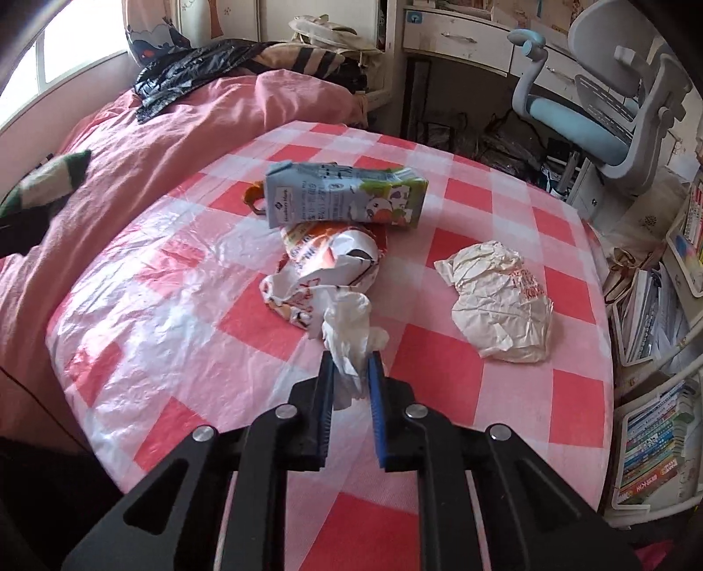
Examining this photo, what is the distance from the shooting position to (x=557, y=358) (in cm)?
14.9

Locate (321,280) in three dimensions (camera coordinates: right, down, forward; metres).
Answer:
(-0.016, -0.008, 0.146)

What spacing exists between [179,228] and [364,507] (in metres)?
0.275

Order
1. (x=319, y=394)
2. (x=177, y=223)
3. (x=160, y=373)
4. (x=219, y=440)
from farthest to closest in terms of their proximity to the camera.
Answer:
(x=177, y=223), (x=160, y=373), (x=319, y=394), (x=219, y=440)

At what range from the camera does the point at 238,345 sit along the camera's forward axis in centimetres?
15.6

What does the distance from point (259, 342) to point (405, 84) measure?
1222 millimetres

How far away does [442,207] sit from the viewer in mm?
250

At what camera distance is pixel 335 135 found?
0.357m

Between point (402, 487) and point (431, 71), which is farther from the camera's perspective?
point (431, 71)

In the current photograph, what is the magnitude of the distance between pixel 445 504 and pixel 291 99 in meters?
0.585

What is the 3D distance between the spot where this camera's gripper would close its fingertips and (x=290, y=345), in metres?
0.048

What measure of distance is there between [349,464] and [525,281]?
15.6 centimetres

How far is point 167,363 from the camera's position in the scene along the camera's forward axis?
0.143m

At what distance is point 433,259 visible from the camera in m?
0.206

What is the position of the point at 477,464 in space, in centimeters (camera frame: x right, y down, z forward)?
(3.7, 4.9, 6.1)

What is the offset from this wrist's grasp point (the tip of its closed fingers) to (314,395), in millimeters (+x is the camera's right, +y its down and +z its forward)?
(-13, -3, -43)

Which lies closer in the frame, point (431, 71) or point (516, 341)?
point (516, 341)

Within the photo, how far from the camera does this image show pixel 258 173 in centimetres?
28.7

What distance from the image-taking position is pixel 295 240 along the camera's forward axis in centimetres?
20.3

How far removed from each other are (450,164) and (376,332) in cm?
29.1

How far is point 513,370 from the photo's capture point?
0.482 feet

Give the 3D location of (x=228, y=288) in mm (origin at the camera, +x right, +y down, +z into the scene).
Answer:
(-89, -5, 183)

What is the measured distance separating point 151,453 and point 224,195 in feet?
0.831

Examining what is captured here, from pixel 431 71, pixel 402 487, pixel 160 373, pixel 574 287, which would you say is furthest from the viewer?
pixel 431 71

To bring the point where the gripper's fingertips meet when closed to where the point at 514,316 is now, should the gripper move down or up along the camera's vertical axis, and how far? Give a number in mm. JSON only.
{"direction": "up", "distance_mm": 23}

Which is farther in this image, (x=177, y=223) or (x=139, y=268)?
(x=177, y=223)

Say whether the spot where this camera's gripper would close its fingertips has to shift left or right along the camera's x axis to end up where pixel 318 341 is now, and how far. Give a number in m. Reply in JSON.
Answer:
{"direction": "left", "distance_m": 0.020}
